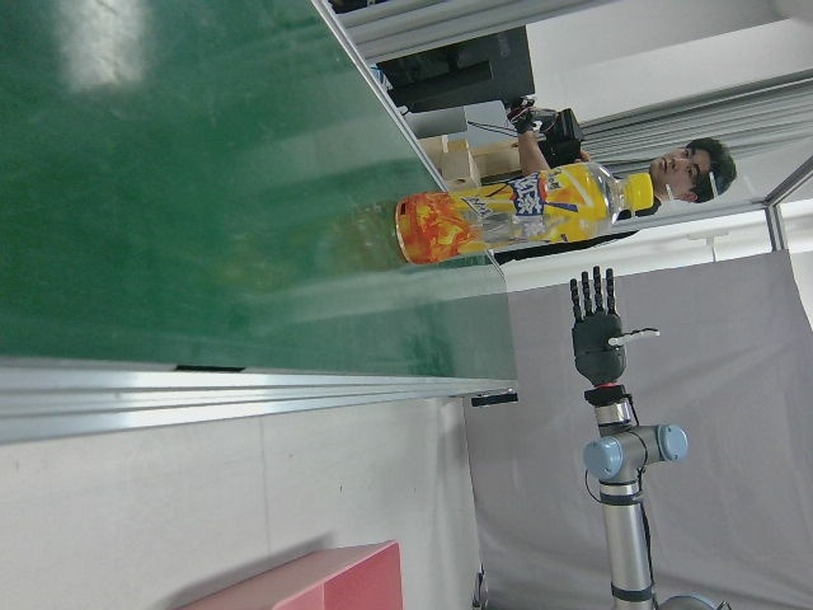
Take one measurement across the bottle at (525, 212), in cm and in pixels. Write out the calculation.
True size: about 5.9 cm
Endpoints: (519, 178), (530, 241)
Size in the image = sqrt((530 - 519)^2 + (241 - 178)^2) = 64 px
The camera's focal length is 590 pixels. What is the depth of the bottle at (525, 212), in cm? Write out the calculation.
Depth = focal length * true size / size in the image = 590 * 5.9 / 64 = 54.4 cm
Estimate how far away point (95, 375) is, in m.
0.169
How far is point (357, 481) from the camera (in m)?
0.889
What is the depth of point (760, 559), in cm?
149.5
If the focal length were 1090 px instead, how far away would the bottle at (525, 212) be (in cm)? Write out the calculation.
Depth = focal length * true size / size in the image = 1090 * 5.9 / 64 = 100.5 cm
